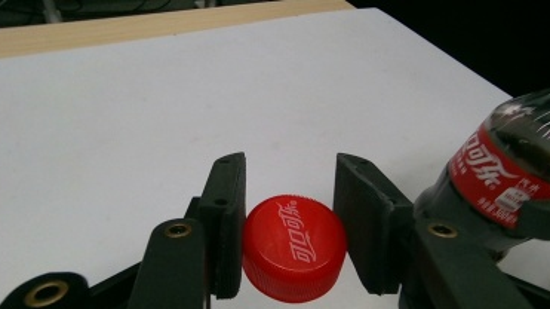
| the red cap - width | 1.1 in |
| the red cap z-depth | 3.3 in |
